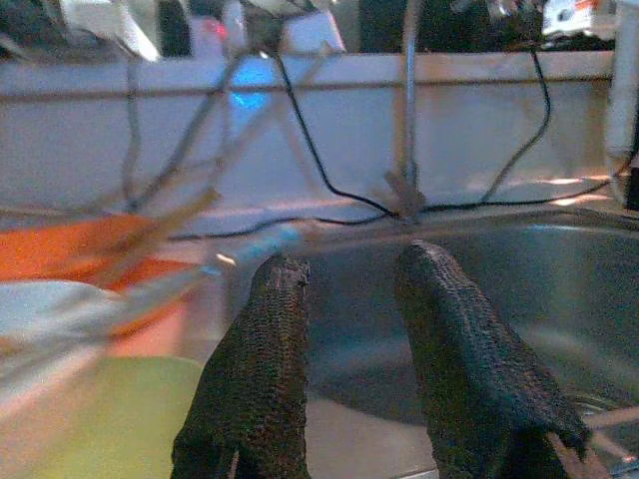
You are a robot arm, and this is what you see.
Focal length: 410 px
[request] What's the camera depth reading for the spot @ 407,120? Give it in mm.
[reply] 540 millimetres
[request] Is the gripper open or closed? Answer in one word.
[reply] Open
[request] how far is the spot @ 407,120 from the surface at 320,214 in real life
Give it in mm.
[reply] 175 millimetres
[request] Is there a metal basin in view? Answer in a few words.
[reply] Yes, there is.
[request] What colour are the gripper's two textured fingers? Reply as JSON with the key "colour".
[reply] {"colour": "black"}
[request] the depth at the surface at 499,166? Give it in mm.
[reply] 638 millimetres
